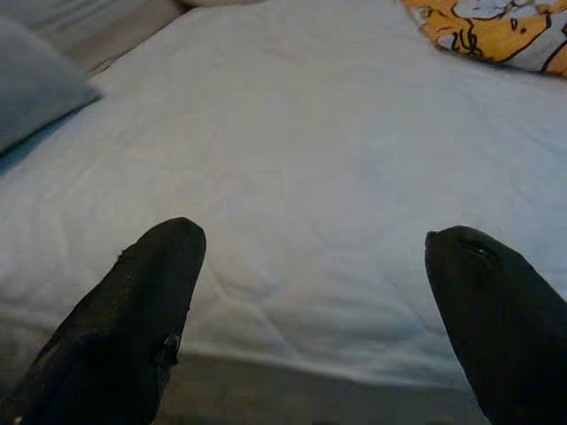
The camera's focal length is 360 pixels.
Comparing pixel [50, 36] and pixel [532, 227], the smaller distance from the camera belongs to pixel [532, 227].
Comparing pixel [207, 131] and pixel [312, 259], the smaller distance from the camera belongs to pixel [312, 259].
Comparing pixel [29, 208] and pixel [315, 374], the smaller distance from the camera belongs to pixel [315, 374].
